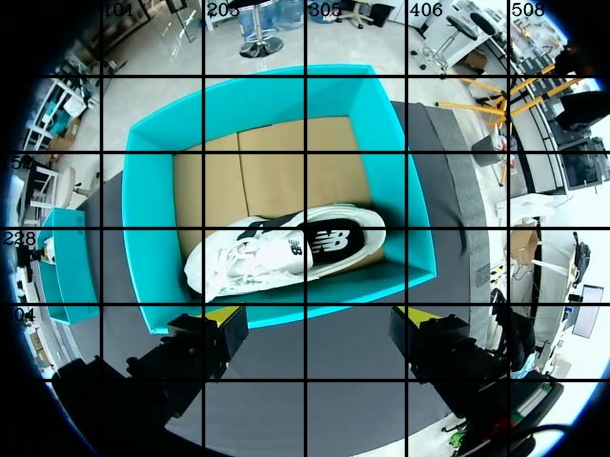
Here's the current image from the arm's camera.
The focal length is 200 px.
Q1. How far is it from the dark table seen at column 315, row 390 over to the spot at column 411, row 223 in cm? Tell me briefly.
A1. Straight line: 37.5 centimeters.

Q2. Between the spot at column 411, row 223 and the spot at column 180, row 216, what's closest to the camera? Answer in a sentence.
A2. That would be the spot at column 411, row 223.

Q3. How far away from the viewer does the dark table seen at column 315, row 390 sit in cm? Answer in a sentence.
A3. It's roughly 32.5 centimeters from the lens.

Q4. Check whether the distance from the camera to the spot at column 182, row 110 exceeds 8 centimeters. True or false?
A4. True.

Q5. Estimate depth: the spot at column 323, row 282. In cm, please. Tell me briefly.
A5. Approximately 29.0 centimeters.

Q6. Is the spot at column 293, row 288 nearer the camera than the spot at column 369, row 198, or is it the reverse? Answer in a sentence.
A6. The spot at column 293, row 288 is the nearer one.

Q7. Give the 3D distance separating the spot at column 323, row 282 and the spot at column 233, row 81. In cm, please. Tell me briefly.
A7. About 30.8 centimeters apart.

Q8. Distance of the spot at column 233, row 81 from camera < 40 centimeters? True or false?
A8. True.

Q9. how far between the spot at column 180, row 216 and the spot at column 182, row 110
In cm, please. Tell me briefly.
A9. Looks like 18.6 centimeters.

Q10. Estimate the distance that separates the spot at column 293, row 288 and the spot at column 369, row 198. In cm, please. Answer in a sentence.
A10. It's about 19.6 centimeters.

